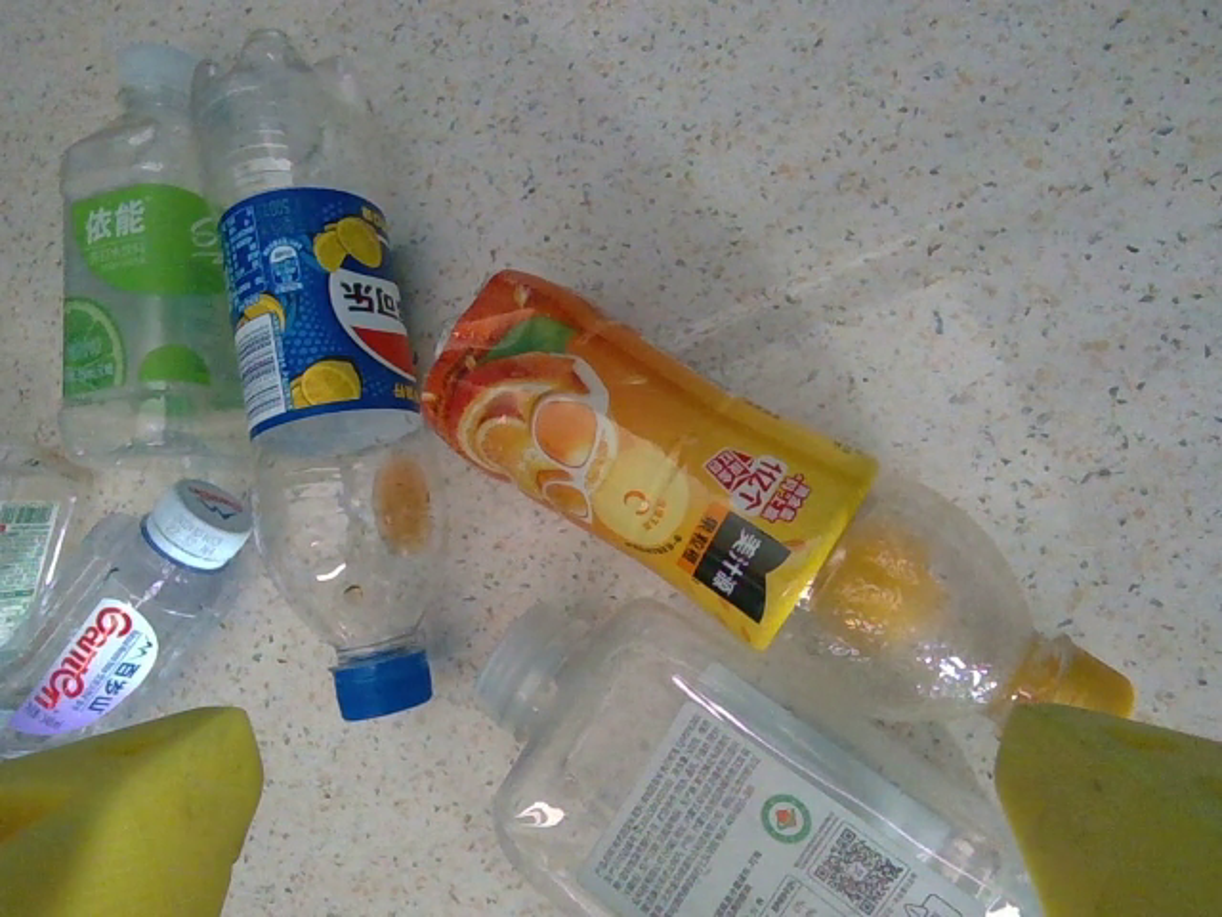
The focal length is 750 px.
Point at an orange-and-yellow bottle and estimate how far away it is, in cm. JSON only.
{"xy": [648, 478], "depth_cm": 19.8}
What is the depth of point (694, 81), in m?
0.265
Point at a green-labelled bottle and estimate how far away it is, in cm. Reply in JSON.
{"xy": [132, 289], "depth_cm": 25.7}
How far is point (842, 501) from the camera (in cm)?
18.5
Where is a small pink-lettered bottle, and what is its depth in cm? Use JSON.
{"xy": [115, 640], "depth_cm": 25.5}
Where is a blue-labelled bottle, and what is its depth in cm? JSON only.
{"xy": [327, 344], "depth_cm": 23.4}
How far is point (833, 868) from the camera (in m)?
0.184
